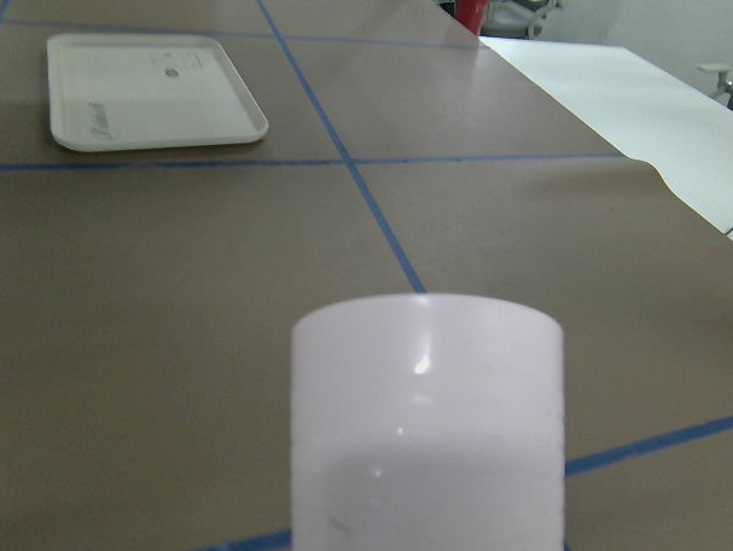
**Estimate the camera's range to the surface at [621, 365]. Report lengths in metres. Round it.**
0.45 metres

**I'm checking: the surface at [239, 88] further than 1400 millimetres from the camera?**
no

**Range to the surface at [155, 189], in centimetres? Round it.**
53 centimetres

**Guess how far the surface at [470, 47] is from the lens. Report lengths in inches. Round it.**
40 inches

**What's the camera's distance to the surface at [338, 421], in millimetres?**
114 millimetres

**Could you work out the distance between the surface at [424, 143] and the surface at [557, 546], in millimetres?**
618 millimetres

